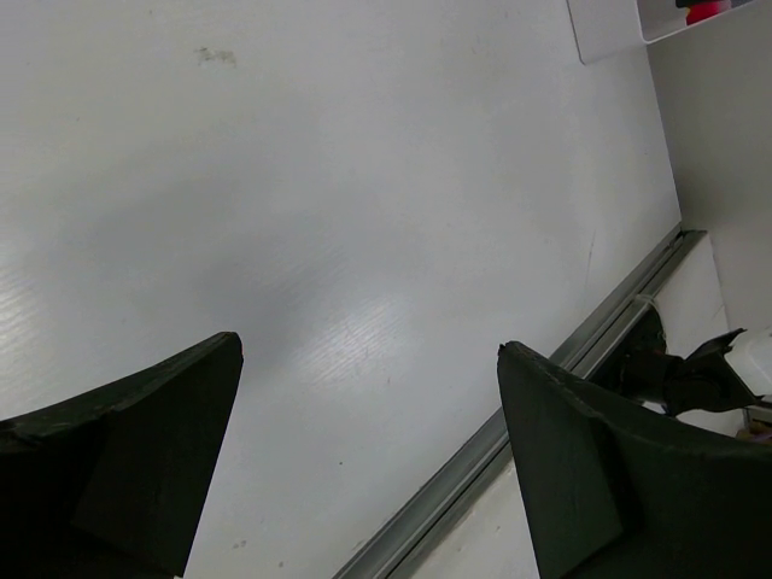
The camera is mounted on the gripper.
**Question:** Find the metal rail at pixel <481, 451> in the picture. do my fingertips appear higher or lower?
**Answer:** In the picture, the fingertips appear higher than the metal rail at pixel <481, 451>.

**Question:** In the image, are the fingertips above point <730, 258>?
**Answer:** No.

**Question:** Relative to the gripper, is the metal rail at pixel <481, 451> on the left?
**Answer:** No.

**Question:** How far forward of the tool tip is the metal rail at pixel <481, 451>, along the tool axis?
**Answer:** Around 99 mm forward.

